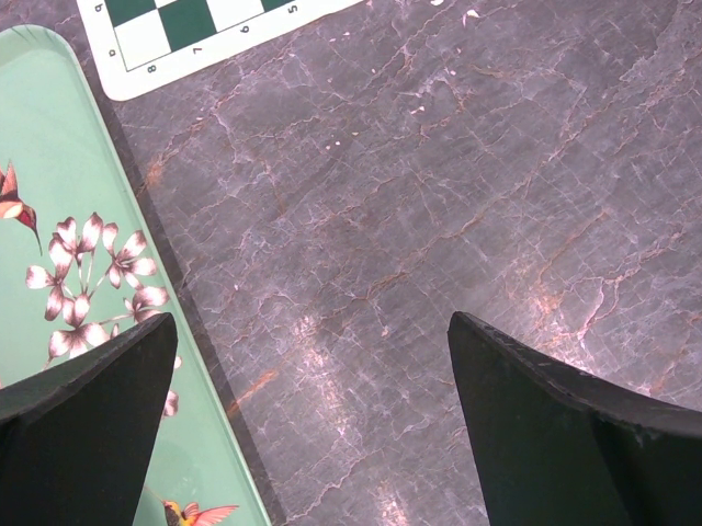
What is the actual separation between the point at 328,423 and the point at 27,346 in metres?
0.228

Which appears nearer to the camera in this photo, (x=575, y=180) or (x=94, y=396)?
(x=94, y=396)

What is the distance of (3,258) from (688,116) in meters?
0.480

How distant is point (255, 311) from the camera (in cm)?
32.5

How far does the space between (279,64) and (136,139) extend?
0.118 meters

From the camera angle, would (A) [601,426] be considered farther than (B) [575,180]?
No

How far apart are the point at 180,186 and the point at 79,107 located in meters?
0.099

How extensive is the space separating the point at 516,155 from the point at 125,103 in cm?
27.9

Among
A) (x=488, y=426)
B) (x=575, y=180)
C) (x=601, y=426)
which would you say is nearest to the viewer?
(x=601, y=426)

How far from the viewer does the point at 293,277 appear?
12.77 inches

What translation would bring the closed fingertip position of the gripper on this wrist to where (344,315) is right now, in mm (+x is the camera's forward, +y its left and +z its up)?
(172, -8, -16)

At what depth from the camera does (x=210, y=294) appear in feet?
1.077

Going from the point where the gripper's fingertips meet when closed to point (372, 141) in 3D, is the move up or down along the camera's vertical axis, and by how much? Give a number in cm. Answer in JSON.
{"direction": "up", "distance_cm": 10.1}

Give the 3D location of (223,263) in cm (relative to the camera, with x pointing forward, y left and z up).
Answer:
(32.8, 9.0, 0.0)

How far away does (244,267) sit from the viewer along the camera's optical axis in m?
0.327

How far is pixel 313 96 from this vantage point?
1.080ft

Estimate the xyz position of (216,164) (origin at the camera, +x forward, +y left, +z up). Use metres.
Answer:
(0.332, 0.096, 0.070)

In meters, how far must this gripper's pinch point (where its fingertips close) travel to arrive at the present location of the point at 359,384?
0.181

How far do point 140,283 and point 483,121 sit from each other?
26.0 centimetres

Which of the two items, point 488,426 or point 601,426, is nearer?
point 601,426

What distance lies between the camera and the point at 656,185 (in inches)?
12.22

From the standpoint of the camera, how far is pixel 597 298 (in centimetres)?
31.0

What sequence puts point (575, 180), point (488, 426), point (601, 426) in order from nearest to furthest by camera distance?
point (601, 426)
point (488, 426)
point (575, 180)

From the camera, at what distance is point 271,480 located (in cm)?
31.9

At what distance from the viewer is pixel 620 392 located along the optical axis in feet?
0.294

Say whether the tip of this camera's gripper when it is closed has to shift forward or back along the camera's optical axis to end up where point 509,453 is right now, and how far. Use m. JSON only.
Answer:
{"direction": "back", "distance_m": 0.044}

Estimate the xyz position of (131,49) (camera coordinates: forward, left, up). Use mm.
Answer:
(340, 163, 159)
